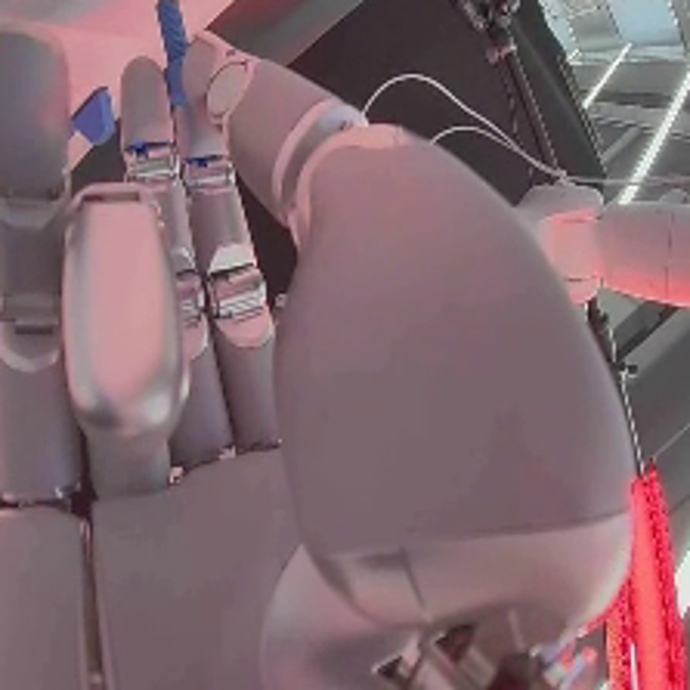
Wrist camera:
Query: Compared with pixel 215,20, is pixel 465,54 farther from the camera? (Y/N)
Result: Y
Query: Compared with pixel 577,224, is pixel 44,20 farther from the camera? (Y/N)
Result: N
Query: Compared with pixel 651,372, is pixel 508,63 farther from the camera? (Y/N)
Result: N
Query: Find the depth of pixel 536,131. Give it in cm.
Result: 61.6 centimetres
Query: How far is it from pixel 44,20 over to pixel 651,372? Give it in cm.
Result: 403.4 centimetres
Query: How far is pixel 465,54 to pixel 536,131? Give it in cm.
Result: 17.5 centimetres
